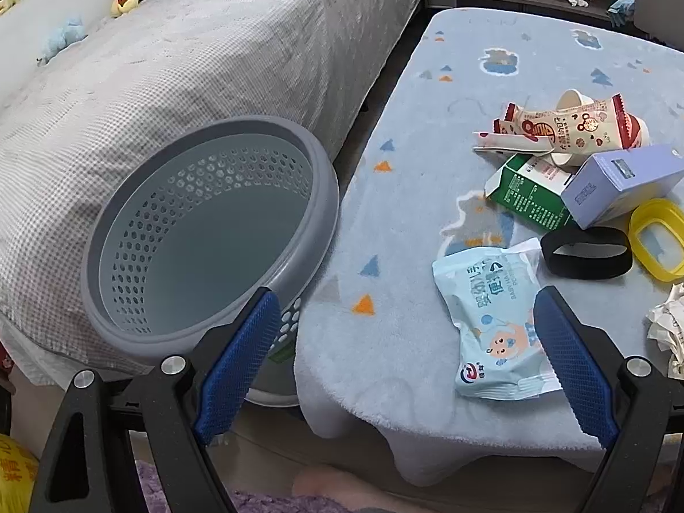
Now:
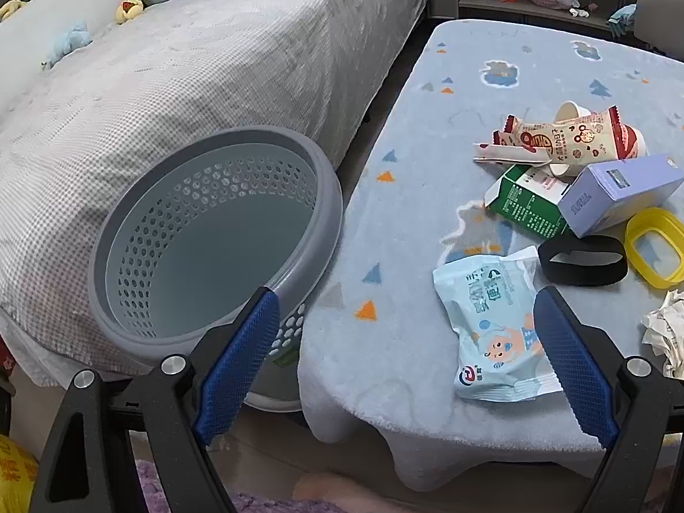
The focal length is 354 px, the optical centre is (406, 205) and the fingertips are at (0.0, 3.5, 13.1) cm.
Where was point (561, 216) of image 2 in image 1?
[564, 207]
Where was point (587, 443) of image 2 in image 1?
[590, 442]
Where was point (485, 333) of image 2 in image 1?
[487, 329]
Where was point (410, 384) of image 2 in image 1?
[410, 383]
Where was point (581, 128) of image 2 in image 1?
[584, 117]
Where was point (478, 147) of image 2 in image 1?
[478, 135]
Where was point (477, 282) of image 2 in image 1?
[478, 276]
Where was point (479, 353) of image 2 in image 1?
[481, 349]
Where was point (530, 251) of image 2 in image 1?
[532, 243]
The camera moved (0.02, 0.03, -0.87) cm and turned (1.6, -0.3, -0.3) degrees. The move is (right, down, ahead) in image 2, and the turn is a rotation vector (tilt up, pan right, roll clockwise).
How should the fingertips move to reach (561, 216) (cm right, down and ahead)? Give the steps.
In image 1: (564, 207)
Lens distortion: small
Without the rotation = (564, 207) rotated by (-1.6, 0.3, 0.3) degrees = (566, 218)
Disparity in x = 566 − 561 = 5 px, too small to triangulate
Depth ≈ 25.0 cm
Right of the camera ≈ 11.7 cm
Down from the camera ≈ 0.8 cm
From the fingertips = (right, down, depth) − fingertips = (11.7, 0.8, 25.0) − (0.0, 3.5, 13.1) = (11.7, -2.7, 11.9) cm
Between the fingers? no
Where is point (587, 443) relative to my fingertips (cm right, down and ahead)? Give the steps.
In image 1: (590, 442)
Lens distortion: noticeable, but triangulation still works here
Without the rotation = (590, 442) rotated by (-1.6, 0.3, 0.3) degrees = (595, 458)
Disparity in y = 458 − 443 = 15 px
Pixels from centre = 458 − 205 = 253 px
Depth = (focal length × move down − pixels from centre × move ahead) ÷ disparity = (354 × 0.03 − 253 × (-0.87)) ÷ 15 = (10.62 − (-220.11)) ÷ 15 = 230.73 ÷ 15 = 15.4 cm
Right of the camera ≈ 10.8 cm
Down from the camera ≈ 14.2 cm
From the fingertips = (right, down, depth) − fingertips = (10.8, 14.2, 15.4) − (0.0, 3.5, 13.1) = (10.8, 10.7, 2.3) cm
Between the fingers? no
